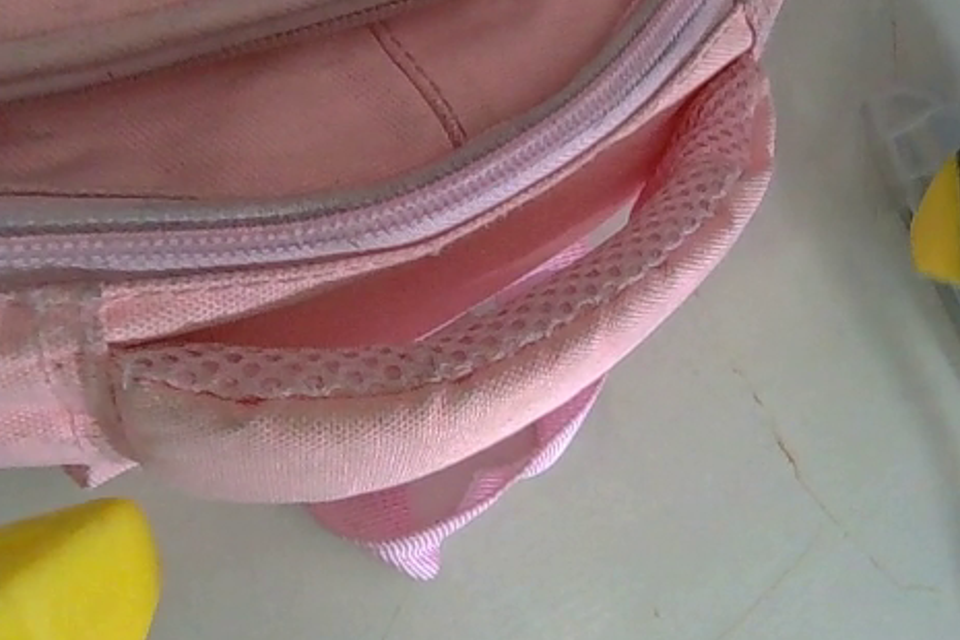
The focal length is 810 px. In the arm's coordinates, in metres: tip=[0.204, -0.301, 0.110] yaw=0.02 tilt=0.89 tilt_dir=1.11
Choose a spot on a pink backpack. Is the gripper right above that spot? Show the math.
Pink backpack: at (329, 110)
Going straight down, the gripper lands at: (370, 515)
Gap right in the image ~ -0.025 m
Gap up in the image ~ 0.061 m
Image right, in the arm's axes = (cos(yaw), sin(yaw)) = (cos(0.02), sin(0.02)) = (1.000, 0.020)
Image up, in the arm's axes = (-sin(yaw), cos(yaw)) = (-0.020, 1.000)
Move = gap right * image right + gap up * image up = -0.025 * (1.000, 0.020) + 0.061 * (-0.020, 1.000) = (-0.026, 0.060) m
New position = tip + move = (0.204, -0.301) + (-0.026, 0.060) = (0.178, -0.241) m
Distance to move = sqrt((-0.026)**2 + 0.060**2) = 0.065 m
Lined up (within 0.02 m)? 0.065 >= 0.02, so no
